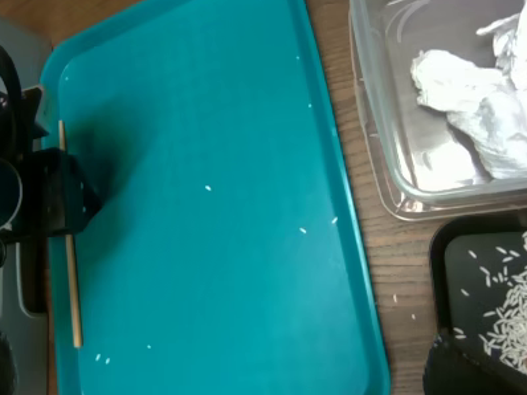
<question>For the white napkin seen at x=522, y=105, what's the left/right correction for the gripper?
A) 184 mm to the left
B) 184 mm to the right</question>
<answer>B</answer>
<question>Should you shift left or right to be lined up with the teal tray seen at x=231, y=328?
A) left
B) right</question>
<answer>B</answer>
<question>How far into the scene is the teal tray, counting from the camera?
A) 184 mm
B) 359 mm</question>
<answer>B</answer>
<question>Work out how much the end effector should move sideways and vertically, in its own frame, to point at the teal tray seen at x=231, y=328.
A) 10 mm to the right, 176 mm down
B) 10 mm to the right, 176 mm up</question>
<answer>A</answer>
